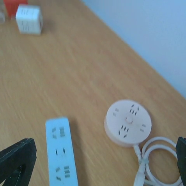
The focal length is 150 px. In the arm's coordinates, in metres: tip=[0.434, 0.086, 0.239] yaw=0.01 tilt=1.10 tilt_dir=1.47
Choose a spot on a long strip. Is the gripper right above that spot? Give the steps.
Long strip: pixel (61, 152)
Where the gripper would land: (78, 182)
Gap right in the image ≈ -0.037 m
Gap up in the image ≈ 0.044 m
Image right, in the arm's axes = (cos(yaw), sin(yaw)) = (cos(0.01), sin(0.01)) = (1.000, 0.010)
Image up, in the arm's axes = (-sin(yaw), cos(yaw)) = (-0.010, 1.000)
Move = gap right × image right + gap up × image up = -0.037 × (1.000, 0.010) + 0.044 × (-0.010, 1.000) = (-0.037, 0.044) m
New position = tip + move = (0.434, 0.086) + (-0.037, 0.044) = (0.397, 0.130) m
Distance to move = √((-0.037)² + 0.044²) = 0.057 m
Lined up (within 0.02 m)? 0.057 ≥ 0.02, so no
